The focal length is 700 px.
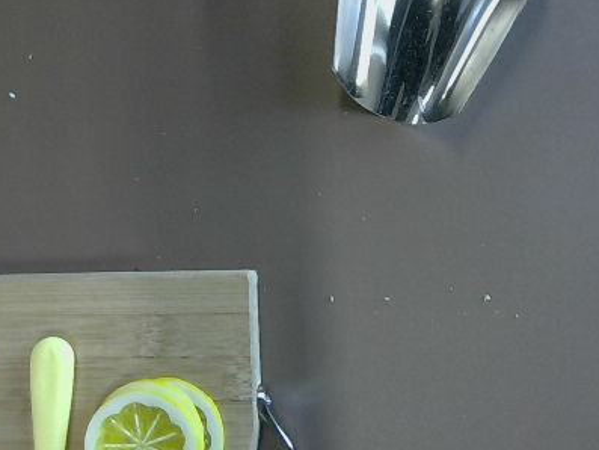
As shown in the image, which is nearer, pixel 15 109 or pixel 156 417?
pixel 156 417

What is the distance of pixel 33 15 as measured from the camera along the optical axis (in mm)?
385

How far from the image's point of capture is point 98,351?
1.222 ft

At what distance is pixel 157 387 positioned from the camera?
35.8cm

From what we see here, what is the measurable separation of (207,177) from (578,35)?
0.21 m

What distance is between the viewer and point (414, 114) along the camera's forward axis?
0.34 m

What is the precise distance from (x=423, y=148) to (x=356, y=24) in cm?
7.2

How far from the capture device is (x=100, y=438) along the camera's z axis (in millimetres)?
362

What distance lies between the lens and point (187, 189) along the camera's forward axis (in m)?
0.38

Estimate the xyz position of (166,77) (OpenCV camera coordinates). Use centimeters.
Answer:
(-7.1, -7.9, 37.6)

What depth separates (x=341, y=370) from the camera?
372mm

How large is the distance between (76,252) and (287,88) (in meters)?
0.14

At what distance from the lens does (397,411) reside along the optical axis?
36.8 cm

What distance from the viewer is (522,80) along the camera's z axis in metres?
0.35

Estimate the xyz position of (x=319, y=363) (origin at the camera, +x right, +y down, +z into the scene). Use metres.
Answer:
(0.011, 0.073, 0.373)

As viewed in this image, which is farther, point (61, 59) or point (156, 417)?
point (61, 59)

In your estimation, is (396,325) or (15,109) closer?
(396,325)

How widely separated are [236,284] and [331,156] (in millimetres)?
82

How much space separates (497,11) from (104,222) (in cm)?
23.1

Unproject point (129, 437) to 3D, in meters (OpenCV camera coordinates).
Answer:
(-0.084, 0.105, 0.361)

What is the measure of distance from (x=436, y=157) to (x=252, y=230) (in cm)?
10.4
